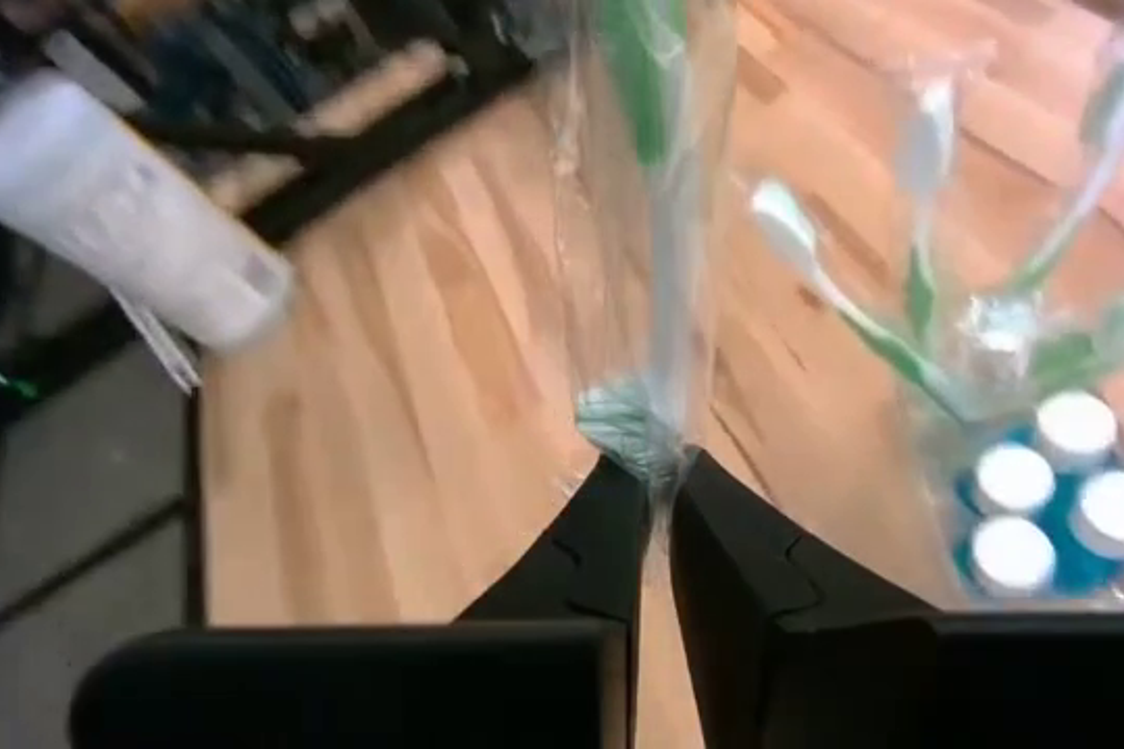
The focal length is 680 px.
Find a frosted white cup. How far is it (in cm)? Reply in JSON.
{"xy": [46, 163], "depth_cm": 43.2}
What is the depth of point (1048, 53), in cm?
42.0
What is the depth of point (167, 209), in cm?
49.3
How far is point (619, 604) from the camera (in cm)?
6.1
